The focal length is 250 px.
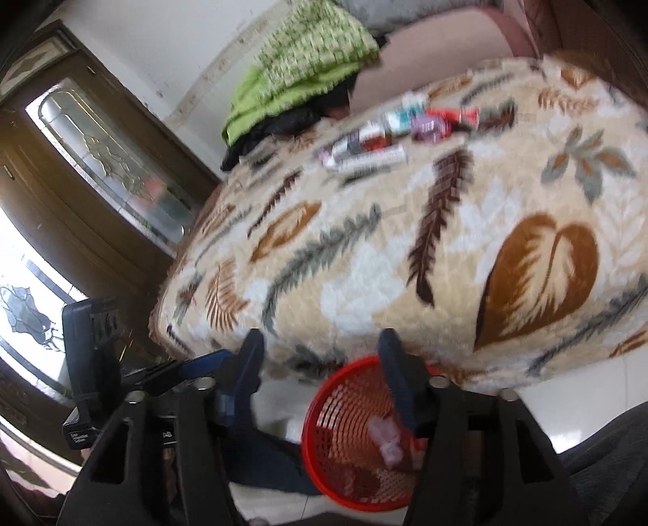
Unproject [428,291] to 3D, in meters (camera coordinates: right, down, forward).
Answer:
(0.098, 0.021, 0.216)

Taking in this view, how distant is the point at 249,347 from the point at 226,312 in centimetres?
33.0

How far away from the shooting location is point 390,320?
0.779ft

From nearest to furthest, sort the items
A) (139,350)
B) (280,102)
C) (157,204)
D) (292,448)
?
(292,448), (280,102), (139,350), (157,204)

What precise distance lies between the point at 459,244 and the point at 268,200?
0.46m

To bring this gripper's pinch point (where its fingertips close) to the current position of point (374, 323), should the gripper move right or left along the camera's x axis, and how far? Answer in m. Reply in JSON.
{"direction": "right", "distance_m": 0.052}

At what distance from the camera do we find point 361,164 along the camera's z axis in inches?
14.63

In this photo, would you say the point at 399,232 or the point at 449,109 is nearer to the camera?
the point at 399,232

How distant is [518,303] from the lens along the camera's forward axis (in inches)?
6.51

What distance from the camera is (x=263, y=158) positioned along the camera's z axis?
2.731 ft

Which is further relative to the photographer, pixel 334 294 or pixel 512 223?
pixel 334 294

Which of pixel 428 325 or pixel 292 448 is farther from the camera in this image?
pixel 292 448

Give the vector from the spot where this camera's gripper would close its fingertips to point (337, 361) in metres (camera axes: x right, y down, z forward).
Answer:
(0.020, 0.094, 0.205)

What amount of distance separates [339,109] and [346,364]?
31.03 inches

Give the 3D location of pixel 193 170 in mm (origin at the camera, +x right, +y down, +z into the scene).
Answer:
(-771, -586, 1258)

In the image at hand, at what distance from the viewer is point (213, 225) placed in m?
0.73

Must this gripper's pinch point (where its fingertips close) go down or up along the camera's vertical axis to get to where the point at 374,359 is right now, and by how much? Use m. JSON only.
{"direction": "down", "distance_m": 0.079}

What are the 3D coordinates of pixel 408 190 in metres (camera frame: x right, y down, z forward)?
(0.109, -0.100, 0.293)

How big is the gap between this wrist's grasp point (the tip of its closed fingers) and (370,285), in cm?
13.8

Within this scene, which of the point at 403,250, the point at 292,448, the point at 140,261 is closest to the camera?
the point at 403,250

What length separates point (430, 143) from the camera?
1.127 ft

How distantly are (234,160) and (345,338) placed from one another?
90.7cm

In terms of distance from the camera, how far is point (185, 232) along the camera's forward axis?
1195 mm

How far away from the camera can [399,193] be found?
30.1cm

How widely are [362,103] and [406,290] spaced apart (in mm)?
718

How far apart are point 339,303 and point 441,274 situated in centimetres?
11.5

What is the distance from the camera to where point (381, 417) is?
1.213 ft
